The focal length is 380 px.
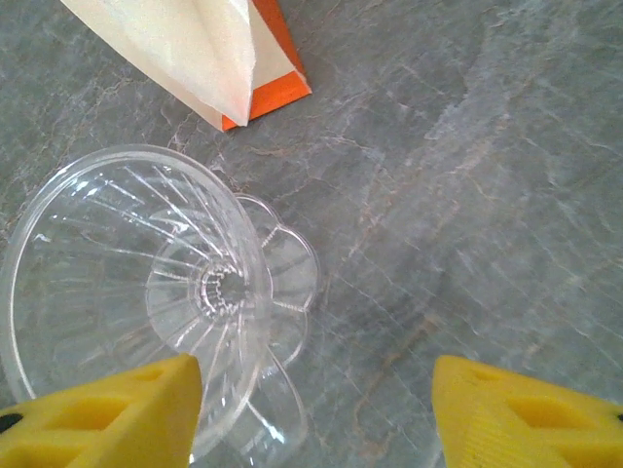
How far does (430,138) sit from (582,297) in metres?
0.096

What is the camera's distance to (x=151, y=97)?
0.227 m

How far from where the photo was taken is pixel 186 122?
8.63 inches

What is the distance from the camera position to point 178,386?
7.9 cm

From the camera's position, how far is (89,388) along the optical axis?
7.3 cm

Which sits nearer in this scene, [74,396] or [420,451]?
[74,396]

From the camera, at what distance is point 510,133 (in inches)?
6.83

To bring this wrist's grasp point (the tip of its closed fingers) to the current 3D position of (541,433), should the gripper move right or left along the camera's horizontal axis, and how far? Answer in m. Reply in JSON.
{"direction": "right", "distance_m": 0.035}

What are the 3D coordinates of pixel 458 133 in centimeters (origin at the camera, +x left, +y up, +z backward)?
(-6.7, 4.6, -18.0)

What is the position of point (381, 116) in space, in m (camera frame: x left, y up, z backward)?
(-0.033, 0.057, -0.190)

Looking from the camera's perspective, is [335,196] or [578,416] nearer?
[578,416]

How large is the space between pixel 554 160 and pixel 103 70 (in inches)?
10.24

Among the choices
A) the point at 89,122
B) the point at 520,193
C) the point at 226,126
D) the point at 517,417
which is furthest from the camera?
the point at 89,122

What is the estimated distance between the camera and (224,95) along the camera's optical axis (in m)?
0.179

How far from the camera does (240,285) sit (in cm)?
19.7

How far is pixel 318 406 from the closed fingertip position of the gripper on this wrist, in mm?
106

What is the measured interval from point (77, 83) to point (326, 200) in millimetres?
185

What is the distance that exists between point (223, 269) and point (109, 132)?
0.388 ft

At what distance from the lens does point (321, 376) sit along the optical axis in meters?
0.187

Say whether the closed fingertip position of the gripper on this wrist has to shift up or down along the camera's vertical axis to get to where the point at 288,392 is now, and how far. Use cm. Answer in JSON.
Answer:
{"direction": "down", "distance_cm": 4.6}

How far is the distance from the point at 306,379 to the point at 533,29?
198 millimetres

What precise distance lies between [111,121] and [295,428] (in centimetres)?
20.8

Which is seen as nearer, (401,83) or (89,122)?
(401,83)

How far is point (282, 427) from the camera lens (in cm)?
19.0

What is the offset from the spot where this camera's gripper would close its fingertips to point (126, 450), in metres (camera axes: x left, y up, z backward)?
(0.030, 0.001, 0.034)

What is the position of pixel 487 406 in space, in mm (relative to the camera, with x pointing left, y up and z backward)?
(-30, -31, -66)

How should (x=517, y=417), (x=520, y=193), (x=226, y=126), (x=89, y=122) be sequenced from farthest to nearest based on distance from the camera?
(x=89, y=122), (x=226, y=126), (x=520, y=193), (x=517, y=417)
